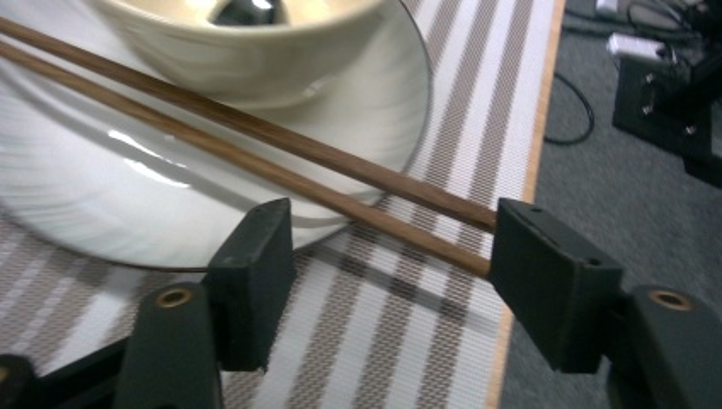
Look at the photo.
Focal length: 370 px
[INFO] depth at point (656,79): 117.6 centimetres
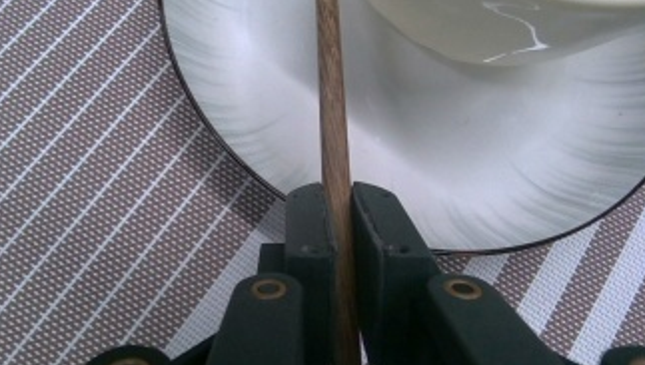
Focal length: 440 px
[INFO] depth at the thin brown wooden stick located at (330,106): 10.7 centimetres
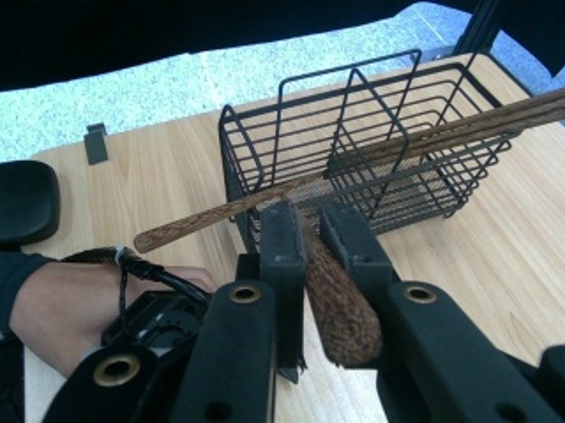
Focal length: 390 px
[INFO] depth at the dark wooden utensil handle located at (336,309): 7.3 centimetres
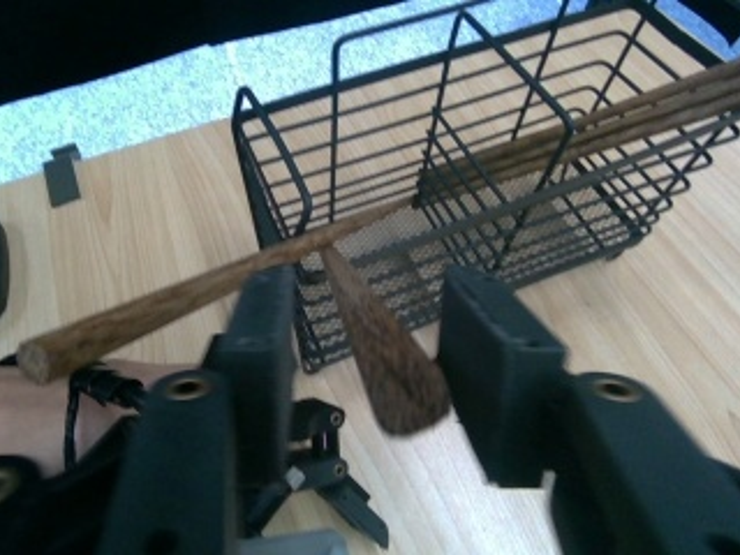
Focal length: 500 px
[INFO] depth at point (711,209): 35.2 centimetres
